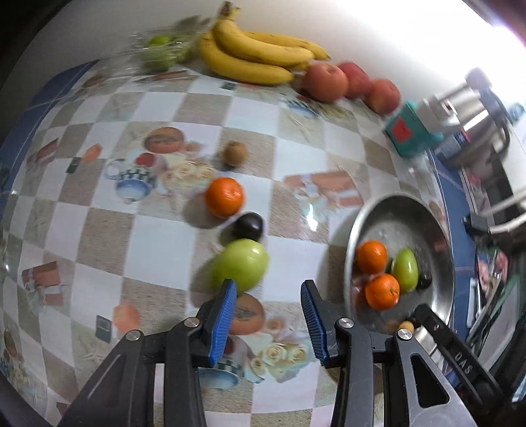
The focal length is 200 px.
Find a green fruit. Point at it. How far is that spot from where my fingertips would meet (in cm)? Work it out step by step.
Where the fingertips would meet: at (265, 283), depth ≈ 13.1 cm
Green fruit: at (243, 260), depth ≈ 14.7 cm
Forward = object depth − fingertip depth = 14.7 − 13.1 = 1.6 cm
Right of the fingertips ≈ -1.6 cm
Down from the fingertips ≈ -1.3 cm
Straight-line distance = √(forward² + right² + down²) = √(1.6² + (-1.6)² + (-1.3)²) = 2.6 cm
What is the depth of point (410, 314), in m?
0.208
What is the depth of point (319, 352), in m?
0.069
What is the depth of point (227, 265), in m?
0.145
